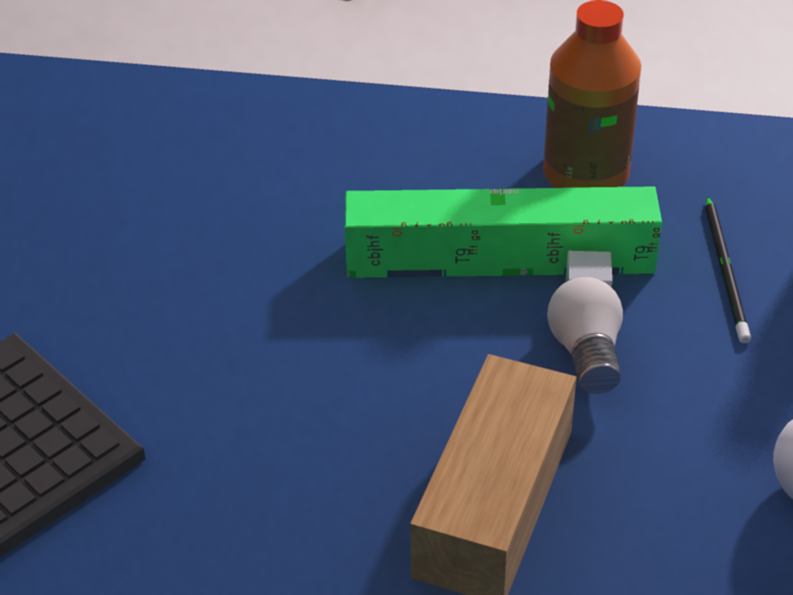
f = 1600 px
How long would a straight line from the box @ (499, 231) to the block @ (492, 479) be? (Unit: mm)
207 mm.

How long would a straight line from the bottle @ (592, 102) to the pen @ (727, 273) be? (Unit: mm)
139 mm.

How long would a straight line from the point at (587, 108) to the point at (140, 225) be? (Unit: mm)
306 mm.

How long would a straight line from the point at (650, 241) to the point at (533, 471) be? (Unit: mm)
221 mm.

How long would a straight line from the point at (52, 460) to the point at (533, 36) be? (Unit: mm)
1507 mm.

